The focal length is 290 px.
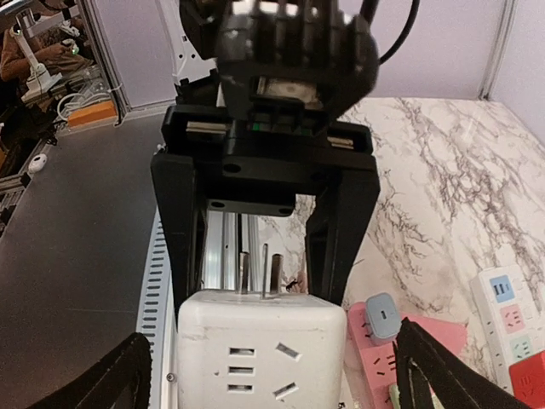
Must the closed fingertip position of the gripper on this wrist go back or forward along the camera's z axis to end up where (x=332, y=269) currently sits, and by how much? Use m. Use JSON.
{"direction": "forward", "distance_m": 0.025}

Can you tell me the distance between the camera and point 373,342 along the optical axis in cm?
25.3

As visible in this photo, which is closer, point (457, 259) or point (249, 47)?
point (249, 47)

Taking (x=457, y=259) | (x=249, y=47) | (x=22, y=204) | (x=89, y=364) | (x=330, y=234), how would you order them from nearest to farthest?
(x=249, y=47) < (x=330, y=234) < (x=89, y=364) < (x=457, y=259) < (x=22, y=204)

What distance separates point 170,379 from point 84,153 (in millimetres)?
532

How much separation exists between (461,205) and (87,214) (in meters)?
0.632

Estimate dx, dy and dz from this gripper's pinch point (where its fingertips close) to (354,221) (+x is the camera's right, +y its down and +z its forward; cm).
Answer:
(3.7, -4.4, 2.9)

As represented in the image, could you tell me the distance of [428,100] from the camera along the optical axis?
61.5 centimetres

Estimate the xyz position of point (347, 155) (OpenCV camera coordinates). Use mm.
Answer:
(36, -21, 125)

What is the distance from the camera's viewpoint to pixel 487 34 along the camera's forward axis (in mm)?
557

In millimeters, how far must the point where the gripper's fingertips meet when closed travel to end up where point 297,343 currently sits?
15

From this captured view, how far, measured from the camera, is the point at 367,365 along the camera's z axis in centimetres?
24.3

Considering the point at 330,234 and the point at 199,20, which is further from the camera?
the point at 199,20

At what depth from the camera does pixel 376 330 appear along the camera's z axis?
230 millimetres

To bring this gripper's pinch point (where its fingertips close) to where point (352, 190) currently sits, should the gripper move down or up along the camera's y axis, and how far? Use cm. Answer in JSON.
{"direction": "up", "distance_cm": 5.7}

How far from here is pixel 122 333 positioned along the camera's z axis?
1.029 ft

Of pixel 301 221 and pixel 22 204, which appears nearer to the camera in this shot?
pixel 301 221

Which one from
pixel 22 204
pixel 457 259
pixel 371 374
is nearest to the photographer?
pixel 371 374

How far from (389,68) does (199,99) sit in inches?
20.27

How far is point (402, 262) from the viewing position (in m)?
0.350

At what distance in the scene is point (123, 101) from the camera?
2.132 feet

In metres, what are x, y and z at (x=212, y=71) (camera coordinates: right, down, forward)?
(-0.079, -0.195, 0.402)

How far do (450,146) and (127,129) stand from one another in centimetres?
70.6

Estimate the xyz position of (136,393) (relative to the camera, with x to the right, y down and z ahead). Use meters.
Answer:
(-0.044, 0.065, 0.079)

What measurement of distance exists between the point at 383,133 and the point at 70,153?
0.697 metres

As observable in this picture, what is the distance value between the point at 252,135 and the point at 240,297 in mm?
67

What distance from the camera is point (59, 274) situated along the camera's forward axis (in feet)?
1.226
